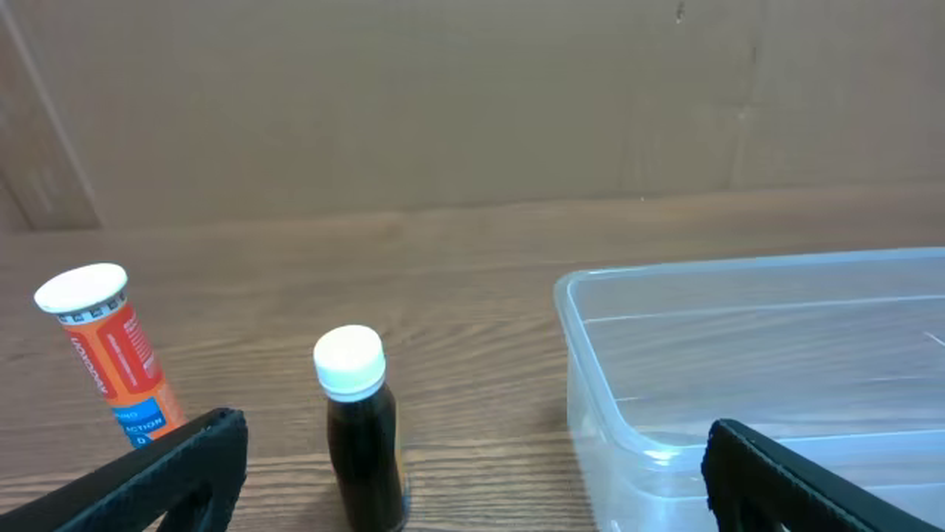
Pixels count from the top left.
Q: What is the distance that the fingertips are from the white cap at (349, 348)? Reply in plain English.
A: The gap between the jaw tips and the white cap at (349, 348) is about 0.123 metres.
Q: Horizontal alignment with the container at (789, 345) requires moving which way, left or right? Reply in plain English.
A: Relative to the end effector, the container at (789, 345) falls on the right.
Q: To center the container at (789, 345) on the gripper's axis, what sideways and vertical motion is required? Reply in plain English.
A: To center the container at (789, 345) on the tool axis, the gripper moves 0.205 metres right and 0.110 metres down.
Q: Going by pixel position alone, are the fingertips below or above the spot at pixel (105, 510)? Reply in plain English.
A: The fingertips appear above the spot at pixel (105, 510) in the photo.
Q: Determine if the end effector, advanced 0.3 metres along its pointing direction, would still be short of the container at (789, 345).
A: no
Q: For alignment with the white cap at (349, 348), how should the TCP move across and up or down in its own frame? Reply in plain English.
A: To line the gripper up with the white cap at (349, 348) in its own frame, it should move 0.053 metres left and 0.050 metres down.
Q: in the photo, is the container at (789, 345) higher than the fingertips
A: Yes.
